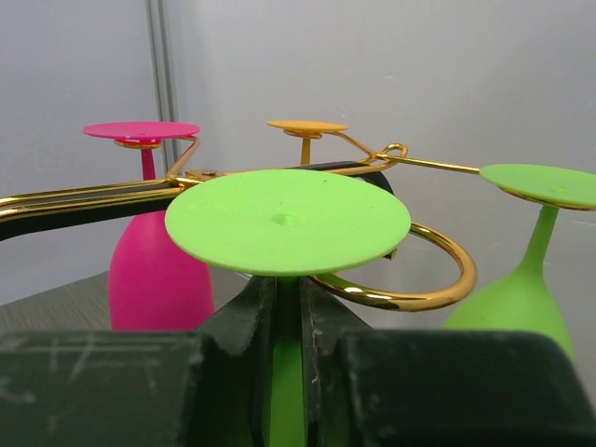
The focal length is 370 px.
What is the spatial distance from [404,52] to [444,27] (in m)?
0.045

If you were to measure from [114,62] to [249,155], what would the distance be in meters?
0.304

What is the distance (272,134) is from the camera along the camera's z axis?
21.71 inches

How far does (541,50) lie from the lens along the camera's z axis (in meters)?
0.302

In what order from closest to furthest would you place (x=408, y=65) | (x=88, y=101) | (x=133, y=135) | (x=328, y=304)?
1. (x=328, y=304)
2. (x=133, y=135)
3. (x=408, y=65)
4. (x=88, y=101)

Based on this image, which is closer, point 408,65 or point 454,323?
point 454,323

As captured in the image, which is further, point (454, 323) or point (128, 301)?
point (128, 301)

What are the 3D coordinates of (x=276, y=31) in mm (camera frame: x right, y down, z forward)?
(-23, -269, 497)

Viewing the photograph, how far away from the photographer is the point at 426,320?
44.4cm

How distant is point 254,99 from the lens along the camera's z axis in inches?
22.03

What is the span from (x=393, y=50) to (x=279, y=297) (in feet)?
1.209

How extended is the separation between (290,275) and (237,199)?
4.4 cm

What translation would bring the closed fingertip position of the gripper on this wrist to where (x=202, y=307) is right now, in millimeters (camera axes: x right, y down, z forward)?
(-68, 44, 135)

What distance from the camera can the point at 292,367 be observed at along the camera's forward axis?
4.34 inches

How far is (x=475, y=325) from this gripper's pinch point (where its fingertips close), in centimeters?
13.4

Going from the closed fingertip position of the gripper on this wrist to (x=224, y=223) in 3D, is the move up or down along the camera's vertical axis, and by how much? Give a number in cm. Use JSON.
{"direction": "up", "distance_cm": 1.9}

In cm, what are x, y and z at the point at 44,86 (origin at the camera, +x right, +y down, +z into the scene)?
(-40.0, -22.8, 58.2)

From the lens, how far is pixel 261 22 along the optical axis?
51.3cm

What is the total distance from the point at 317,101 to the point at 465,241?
0.829 ft

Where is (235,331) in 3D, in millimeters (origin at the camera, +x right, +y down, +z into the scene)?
(-12, 22, 79)

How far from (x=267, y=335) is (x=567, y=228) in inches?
13.43

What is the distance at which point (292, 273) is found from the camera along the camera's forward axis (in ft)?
0.288

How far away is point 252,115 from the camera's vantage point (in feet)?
1.876

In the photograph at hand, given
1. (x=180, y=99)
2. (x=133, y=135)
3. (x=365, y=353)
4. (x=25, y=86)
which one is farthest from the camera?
(x=180, y=99)

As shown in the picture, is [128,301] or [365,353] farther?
[128,301]

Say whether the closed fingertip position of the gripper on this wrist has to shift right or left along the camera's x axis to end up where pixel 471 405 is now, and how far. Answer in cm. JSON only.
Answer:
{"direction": "right", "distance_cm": 1.7}

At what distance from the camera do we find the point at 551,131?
0.311 m
